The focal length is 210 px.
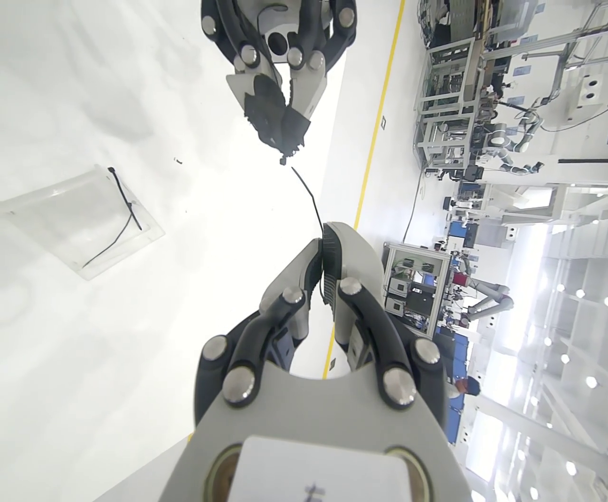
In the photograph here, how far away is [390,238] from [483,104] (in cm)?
263.9

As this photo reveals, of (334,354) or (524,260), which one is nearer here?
(334,354)

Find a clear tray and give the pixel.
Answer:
(61, 215)

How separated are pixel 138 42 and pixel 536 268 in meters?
6.913

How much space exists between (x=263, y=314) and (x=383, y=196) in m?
2.984

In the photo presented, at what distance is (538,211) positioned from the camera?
4.856 m

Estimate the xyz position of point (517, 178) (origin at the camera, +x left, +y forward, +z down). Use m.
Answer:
(-4.443, 4.832, -1.273)

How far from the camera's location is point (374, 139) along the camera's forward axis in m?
2.375

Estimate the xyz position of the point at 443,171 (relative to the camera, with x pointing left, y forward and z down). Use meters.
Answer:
(-2.649, 4.595, -1.371)

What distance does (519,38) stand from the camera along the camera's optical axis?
10.182ft

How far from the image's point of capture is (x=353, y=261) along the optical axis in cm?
9.9

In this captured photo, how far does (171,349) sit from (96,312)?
0.436ft

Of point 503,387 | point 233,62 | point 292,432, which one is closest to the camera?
point 292,432

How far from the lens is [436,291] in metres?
2.951

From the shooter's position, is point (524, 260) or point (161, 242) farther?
point (524, 260)

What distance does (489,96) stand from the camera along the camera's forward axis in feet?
11.181

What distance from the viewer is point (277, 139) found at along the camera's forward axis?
0.427ft

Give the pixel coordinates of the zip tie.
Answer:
(315, 204)

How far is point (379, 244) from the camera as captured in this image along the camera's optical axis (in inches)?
122.10
